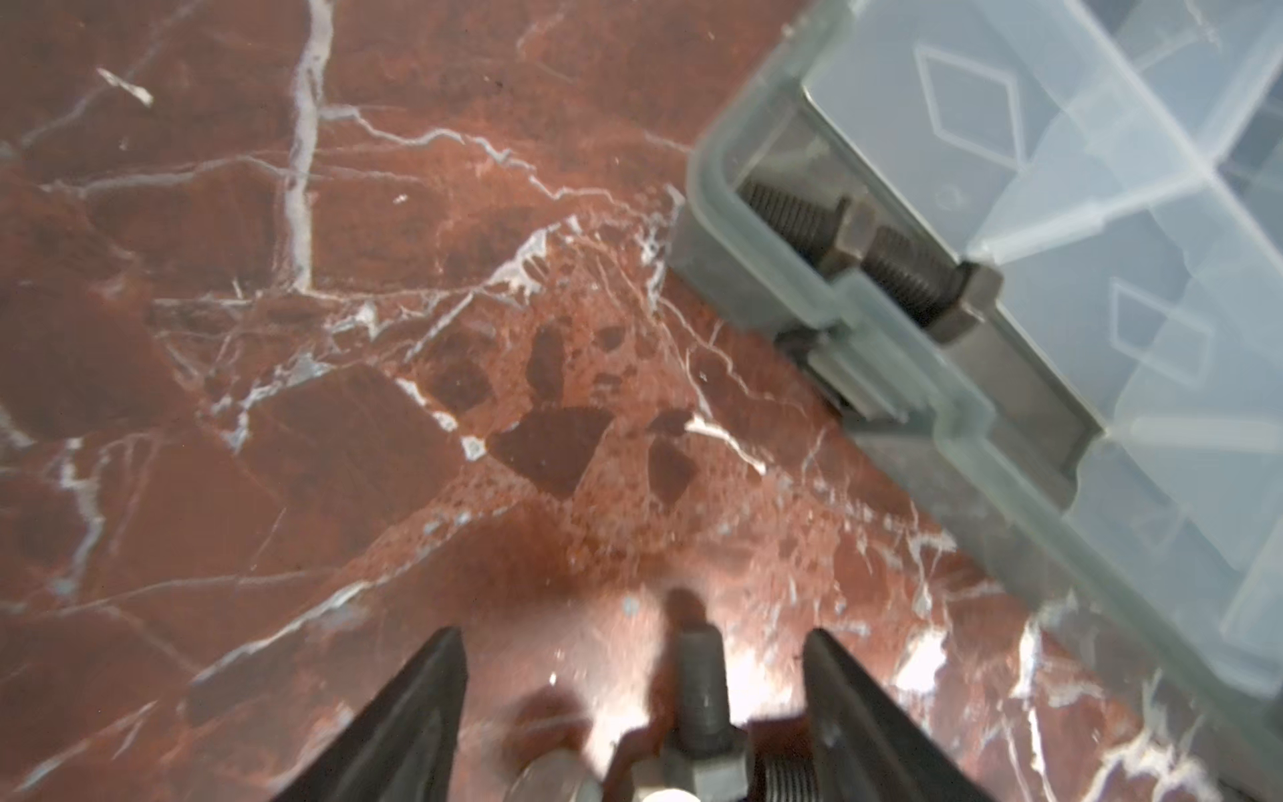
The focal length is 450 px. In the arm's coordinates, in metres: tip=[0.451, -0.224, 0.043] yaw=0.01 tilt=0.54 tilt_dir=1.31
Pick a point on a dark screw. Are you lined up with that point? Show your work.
Dark screw: pixel (700, 684)
Where the gripper would land: (617, 602)
Gap right in the image ≈ 0.020 m
Gap up in the image ≈ -0.016 m
Image right, in the arm's axes = (cos(yaw), sin(yaw)) = (cos(0.01), sin(0.01)) = (1.000, 0.010)
Image up, in the arm's axes = (-sin(yaw), cos(yaw)) = (-0.010, 1.000)
Move = gap right * image right + gap up * image up = 0.020 * (1.000, 0.010) + (-0.016) * (-0.010, 1.000) = (0.020, -0.016) m
Target = tip + move = (0.451, -0.224) + (0.020, -0.016) = (0.471, -0.240) m
Distance to move = sqrt(0.020^2 + (-0.016)^2) = 0.026 m
Lined up (within 0.02 m)? 0.026 >= 0.02, so no
